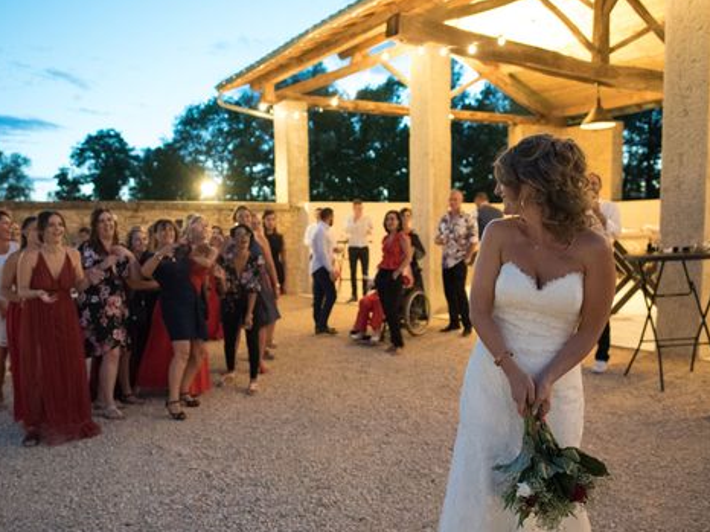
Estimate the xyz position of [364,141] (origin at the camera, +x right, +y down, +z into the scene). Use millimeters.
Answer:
(491, -6647, 32605)

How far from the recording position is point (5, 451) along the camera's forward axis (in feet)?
13.7

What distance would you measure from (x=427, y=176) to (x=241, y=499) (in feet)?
22.3

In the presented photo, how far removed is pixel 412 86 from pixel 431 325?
3.73 meters

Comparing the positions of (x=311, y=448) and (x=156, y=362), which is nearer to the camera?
(x=311, y=448)

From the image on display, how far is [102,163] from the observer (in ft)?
125

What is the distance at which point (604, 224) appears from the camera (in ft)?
19.4

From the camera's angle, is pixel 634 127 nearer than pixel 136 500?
No

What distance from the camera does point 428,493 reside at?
3377mm

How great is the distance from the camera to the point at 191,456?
402 centimetres

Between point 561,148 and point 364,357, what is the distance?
5445mm

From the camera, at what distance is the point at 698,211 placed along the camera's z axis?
625cm

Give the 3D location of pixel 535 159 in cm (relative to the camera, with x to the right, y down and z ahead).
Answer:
(53, -31, 184)

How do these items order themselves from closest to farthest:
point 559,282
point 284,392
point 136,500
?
point 559,282
point 136,500
point 284,392

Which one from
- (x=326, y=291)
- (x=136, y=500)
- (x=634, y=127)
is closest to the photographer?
(x=136, y=500)

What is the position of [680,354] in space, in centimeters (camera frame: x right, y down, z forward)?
(337, 93, 638)

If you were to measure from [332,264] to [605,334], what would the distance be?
13.1ft

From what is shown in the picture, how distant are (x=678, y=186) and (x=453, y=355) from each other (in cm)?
291

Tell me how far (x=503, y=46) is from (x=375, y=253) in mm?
6873

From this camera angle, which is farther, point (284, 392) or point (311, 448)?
point (284, 392)

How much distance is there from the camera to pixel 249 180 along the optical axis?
35.8 meters

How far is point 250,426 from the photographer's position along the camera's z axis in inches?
184

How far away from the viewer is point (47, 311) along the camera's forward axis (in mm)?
4301
